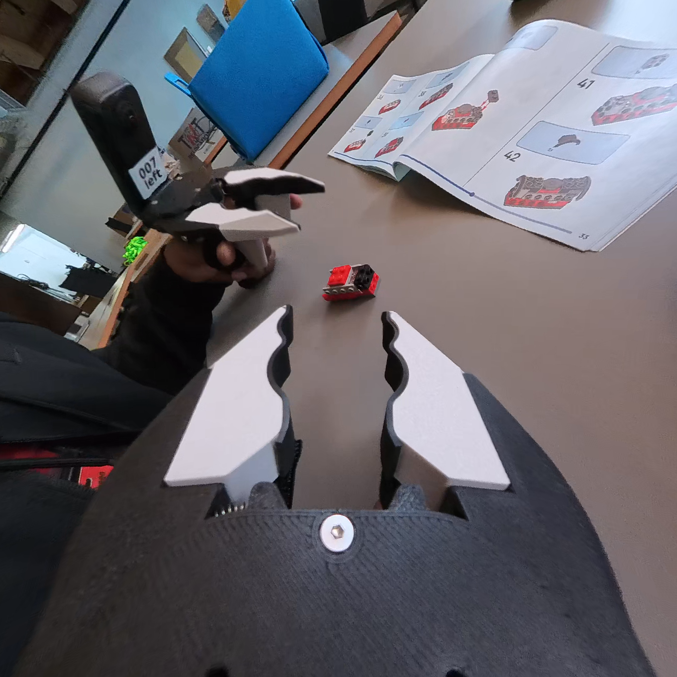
1. What's the depth to point (8,538)? In cm, please. Reply in plain English.
The depth is 16.3 cm.
2. I'd like to know the distance between point (549,83) and point (66,208). In cm, please. Reply in plain English.
Estimated: 668.0 cm.
3. What is the Euclidean distance between point (522,379) and point (426,489)? In cm, please. Reply in plain English.
It's about 9.4 cm.
4. How far apart, point to point, are point (169,180) and point (8,538)? In cm, please. Reply in plain English.
~30.4 cm
5. If I'm looking through this camera, how far away is point (522,379)? In cm, please. Reply in plain English.
Its depth is about 13.2 cm.
6. What's the camera depth reading for point (426,489)? In cm, please. Reply in plain English.
Depth: 6.6 cm.
7. Where along the depth axis is point (169,180), counting from the camera? In cm, please. Reply in plain English.
29.0 cm or so.
8. what depth is point (53,435) at
In cm, please. Reply in plain English.
Looks like 21.8 cm.
